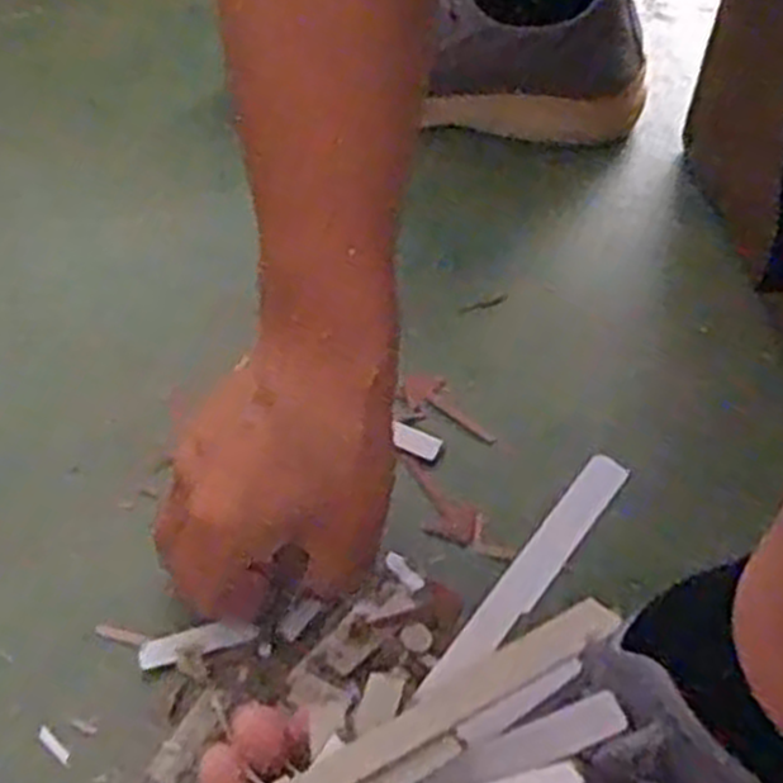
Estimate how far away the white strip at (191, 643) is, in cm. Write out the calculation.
Edges: (137, 660), (255, 626)
Real size ≈ 4.7 cm
Apparent size = sqrt((255 - 137)^2 + (660 - 626)^2) = 123 px
Focal length ≈ 1010 px
Distance from the camera = focal length * real size / apparent size = 1010 * 4.7 / 123 = 38.6 cm
